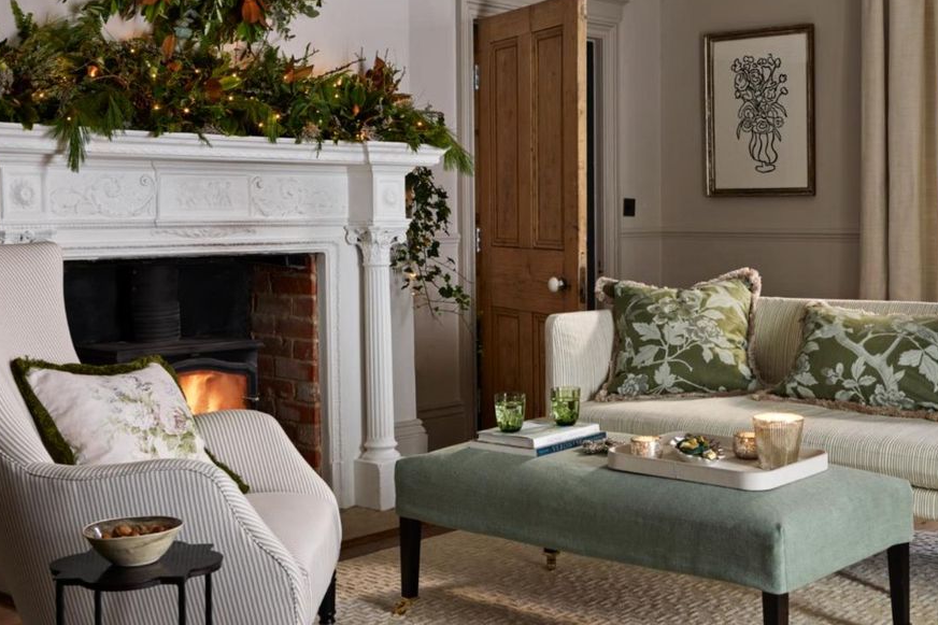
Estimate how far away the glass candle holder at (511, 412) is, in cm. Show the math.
Endpoints: (509, 391), (509, 433)
Physical span ~ 11.4 cm
Span in the image = 433 - 391 = 42 px
Focal length ~ 1270 px
Distance from the camera = focal length * physical span / span in the image = 1270 * 11.4 / 42 = 344.7 cm
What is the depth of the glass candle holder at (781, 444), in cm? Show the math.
Endpoints: (775, 412), (775, 469)
Physical span ~ 13.4 cm
Span in the image = 469 - 412 = 57 px
Distance from the camera = focal length * physical span / span in the image = 1270 * 13.4 / 57 = 298.6 cm
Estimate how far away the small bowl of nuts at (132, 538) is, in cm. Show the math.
Endpoints: (83, 535), (181, 530)
Physical span ~ 16.9 cm
Span in the image = sqrt((181 - 83)**2 + (535 - 530)**2) = 98 px
Distance from the camera = focal length * physical span / span in the image = 1270 * 16.9 / 98 = 219.0 cm
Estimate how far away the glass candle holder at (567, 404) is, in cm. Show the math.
Endpoints: (564, 386), (564, 426)
Physical span ~ 11.4 cm
Span in the image = 426 - 386 = 40 px
Distance from the camera = focal length * physical span / span in the image = 1270 * 11.4 / 40 = 361.9 cm
